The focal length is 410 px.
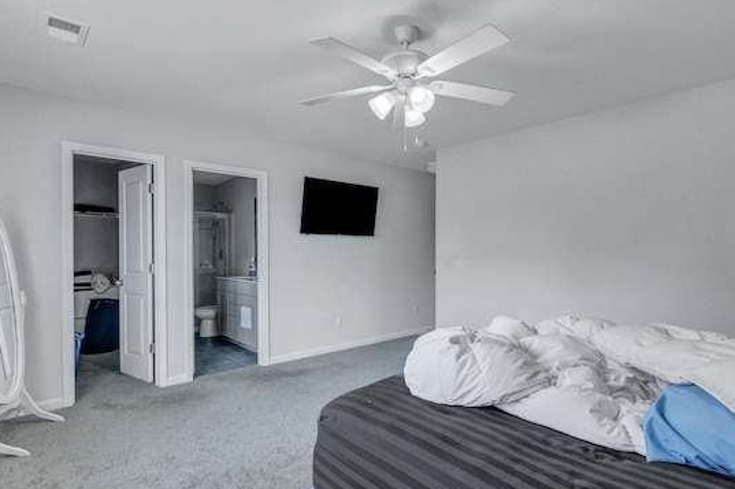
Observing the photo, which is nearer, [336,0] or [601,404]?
[601,404]

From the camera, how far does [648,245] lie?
127 inches

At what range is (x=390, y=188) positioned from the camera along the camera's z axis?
18.0ft

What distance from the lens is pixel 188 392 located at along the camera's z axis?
11.3ft

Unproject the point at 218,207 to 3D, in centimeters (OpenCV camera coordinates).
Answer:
(-230, -57, 643)

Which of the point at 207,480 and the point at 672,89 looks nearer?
the point at 207,480

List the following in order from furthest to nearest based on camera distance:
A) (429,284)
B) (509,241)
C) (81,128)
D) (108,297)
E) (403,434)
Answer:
(429,284) → (108,297) → (509,241) → (81,128) → (403,434)

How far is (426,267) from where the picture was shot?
19.6ft

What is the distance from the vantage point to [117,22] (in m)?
2.17

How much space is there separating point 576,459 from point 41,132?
3.87m

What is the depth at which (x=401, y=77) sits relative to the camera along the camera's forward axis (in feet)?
7.27

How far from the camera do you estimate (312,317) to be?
4.68 m

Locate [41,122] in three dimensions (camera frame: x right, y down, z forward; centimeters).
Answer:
(-241, -90, 312)

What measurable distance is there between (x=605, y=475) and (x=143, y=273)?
3.79 metres

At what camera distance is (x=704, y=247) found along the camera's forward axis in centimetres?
296

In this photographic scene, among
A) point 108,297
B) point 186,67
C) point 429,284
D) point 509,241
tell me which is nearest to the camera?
point 186,67

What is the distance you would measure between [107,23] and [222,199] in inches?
172

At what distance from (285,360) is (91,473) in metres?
2.26

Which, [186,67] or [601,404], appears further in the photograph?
[186,67]

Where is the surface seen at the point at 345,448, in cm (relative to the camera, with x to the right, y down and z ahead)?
(-7, 67, 135)

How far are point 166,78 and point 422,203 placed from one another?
3.78 m

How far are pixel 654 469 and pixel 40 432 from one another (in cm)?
340

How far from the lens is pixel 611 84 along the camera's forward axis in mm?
2920
